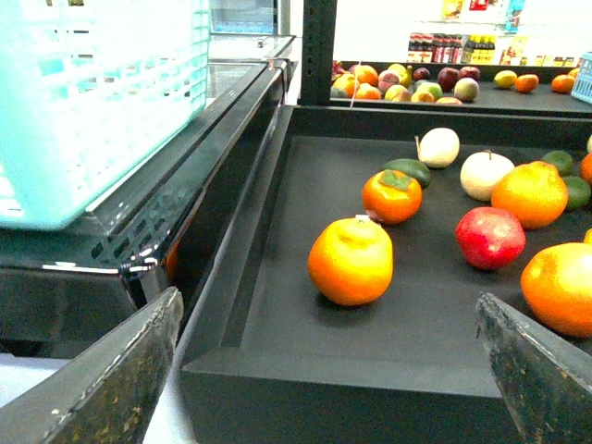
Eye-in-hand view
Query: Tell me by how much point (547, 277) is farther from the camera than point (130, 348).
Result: Point (547, 277) sits 28.6 centimeters further back.
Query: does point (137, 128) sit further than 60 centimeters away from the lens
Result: No
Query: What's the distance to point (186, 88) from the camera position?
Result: 38.8 centimeters from the camera.
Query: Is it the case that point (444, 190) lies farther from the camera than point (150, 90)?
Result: Yes
